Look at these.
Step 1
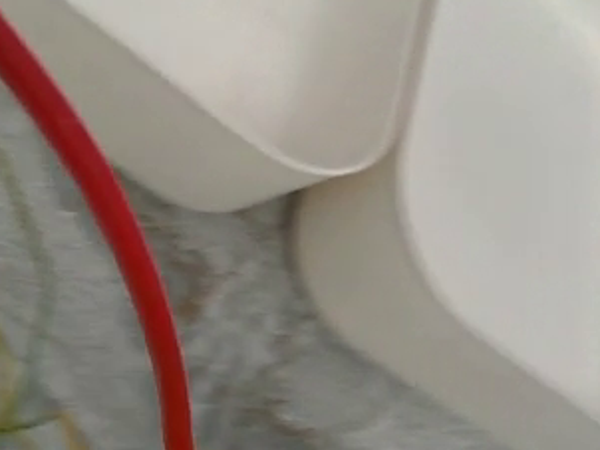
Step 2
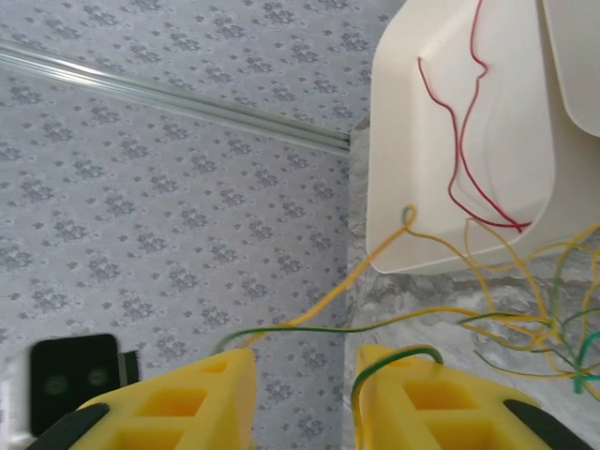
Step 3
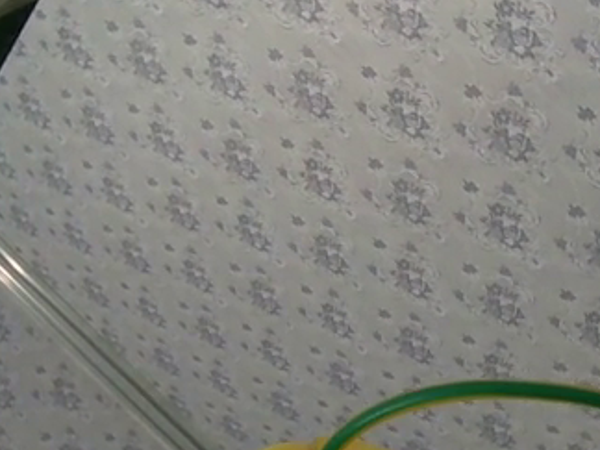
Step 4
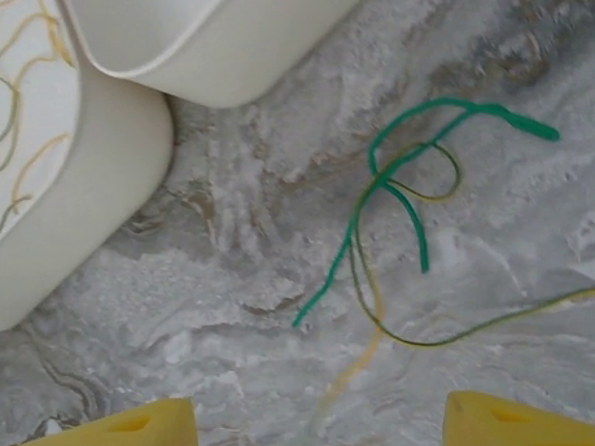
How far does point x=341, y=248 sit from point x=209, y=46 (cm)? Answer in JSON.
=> {"value_cm": 11.1}
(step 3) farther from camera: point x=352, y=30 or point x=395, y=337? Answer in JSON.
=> {"value": "point x=395, y=337"}
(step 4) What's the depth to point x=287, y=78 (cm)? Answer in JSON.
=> {"value_cm": 28.1}
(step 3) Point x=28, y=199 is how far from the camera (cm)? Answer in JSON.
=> {"value_cm": 89.6}
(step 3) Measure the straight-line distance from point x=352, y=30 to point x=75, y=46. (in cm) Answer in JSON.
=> {"value_cm": 30.5}
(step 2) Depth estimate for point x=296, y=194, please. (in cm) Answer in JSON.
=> {"value_cm": 78.0}
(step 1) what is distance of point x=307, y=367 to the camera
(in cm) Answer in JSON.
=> {"value_cm": 33.6}
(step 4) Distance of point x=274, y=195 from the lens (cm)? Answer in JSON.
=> {"value_cm": 27.4}
